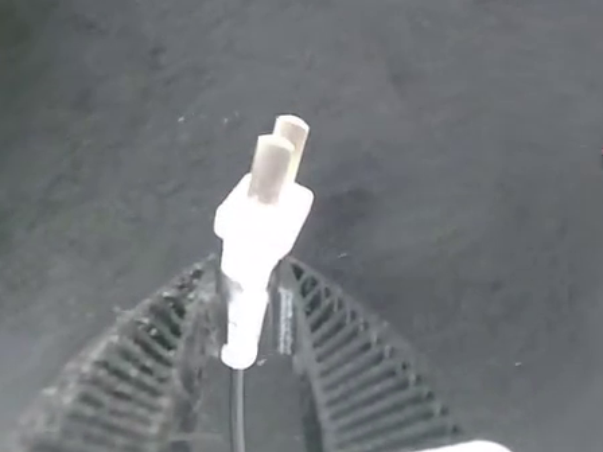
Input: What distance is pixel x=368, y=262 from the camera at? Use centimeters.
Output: 17.1cm
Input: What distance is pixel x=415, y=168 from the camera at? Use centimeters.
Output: 16.9cm
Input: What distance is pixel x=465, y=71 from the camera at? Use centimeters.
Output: 16.8cm
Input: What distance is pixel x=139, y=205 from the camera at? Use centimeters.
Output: 15.4cm
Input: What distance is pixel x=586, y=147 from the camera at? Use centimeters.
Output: 18.0cm
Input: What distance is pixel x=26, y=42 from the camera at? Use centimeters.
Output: 14.2cm
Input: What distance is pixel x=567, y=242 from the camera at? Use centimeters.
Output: 18.4cm
